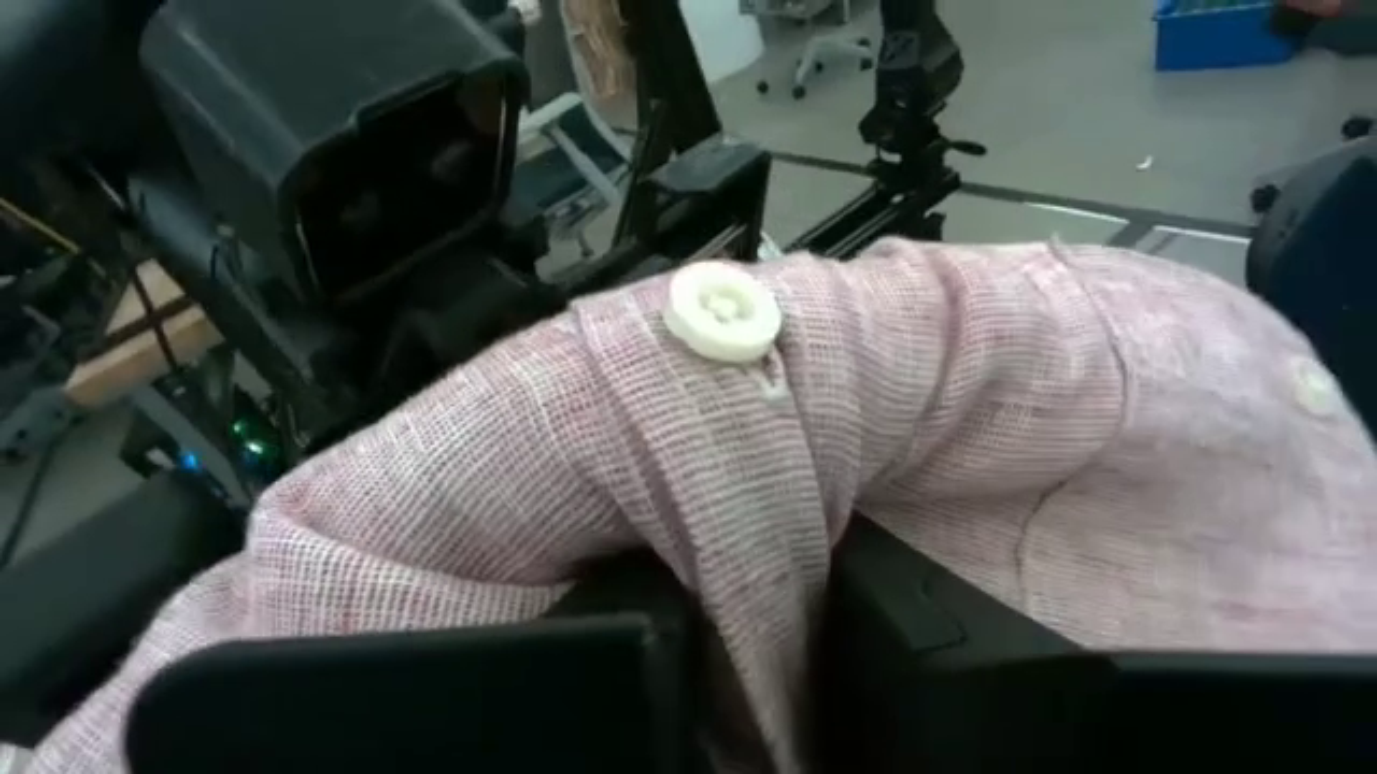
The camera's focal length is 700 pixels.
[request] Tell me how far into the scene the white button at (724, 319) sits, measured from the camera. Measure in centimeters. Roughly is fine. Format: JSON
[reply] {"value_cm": 7}
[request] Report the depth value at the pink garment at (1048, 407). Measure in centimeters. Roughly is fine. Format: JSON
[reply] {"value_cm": 9}
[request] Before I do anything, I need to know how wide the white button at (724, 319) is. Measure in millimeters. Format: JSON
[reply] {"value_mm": 12}
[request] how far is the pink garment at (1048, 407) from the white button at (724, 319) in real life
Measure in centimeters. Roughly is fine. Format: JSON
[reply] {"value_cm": 5}
